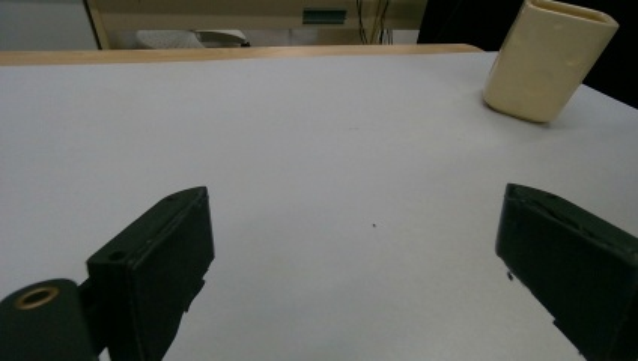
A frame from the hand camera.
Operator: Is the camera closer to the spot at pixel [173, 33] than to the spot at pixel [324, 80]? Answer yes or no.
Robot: No
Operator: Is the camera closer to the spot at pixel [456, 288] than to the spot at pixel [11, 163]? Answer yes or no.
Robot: Yes
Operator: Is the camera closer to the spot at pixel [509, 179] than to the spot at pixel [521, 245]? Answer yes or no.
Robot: No
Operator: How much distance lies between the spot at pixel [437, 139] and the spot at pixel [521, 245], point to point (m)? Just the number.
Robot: 0.25
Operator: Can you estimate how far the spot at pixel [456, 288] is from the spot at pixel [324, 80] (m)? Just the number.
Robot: 0.28
